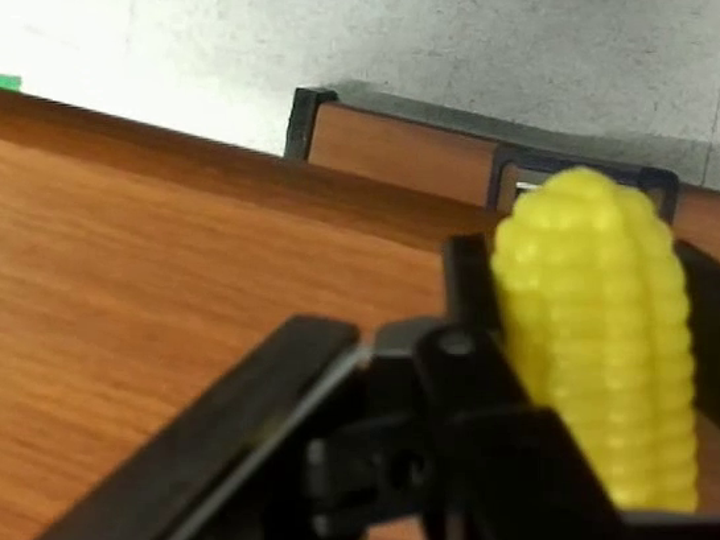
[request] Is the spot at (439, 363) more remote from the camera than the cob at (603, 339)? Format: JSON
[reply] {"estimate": false}
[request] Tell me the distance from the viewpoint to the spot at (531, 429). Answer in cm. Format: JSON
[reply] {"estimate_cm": 10.1}
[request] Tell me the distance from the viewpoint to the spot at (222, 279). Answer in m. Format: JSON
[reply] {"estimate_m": 0.215}
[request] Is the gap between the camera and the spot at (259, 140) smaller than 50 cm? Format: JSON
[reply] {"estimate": false}
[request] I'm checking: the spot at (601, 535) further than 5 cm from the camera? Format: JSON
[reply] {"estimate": true}
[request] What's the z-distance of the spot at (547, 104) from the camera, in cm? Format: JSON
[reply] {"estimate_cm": 98.6}
